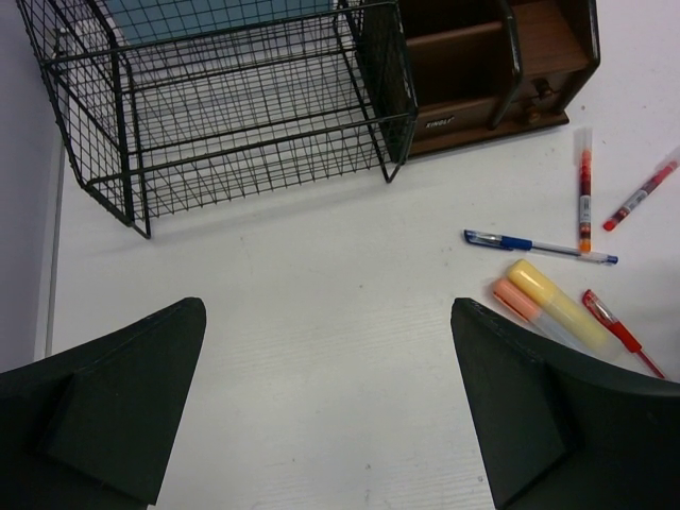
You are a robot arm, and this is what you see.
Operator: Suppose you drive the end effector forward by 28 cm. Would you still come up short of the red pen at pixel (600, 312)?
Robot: no
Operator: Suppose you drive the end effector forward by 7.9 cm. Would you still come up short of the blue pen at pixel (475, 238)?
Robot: yes
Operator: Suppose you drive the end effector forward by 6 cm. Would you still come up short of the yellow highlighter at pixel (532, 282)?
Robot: yes
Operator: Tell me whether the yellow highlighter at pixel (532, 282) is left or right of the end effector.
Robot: right
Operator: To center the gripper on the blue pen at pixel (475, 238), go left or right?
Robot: right
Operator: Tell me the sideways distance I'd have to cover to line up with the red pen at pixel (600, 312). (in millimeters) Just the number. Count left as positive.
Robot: -244
